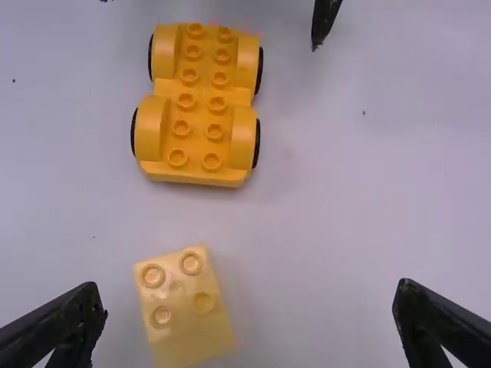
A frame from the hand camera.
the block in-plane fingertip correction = left 1.0 inches, down 0.9 inches
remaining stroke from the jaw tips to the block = 0.6 inches
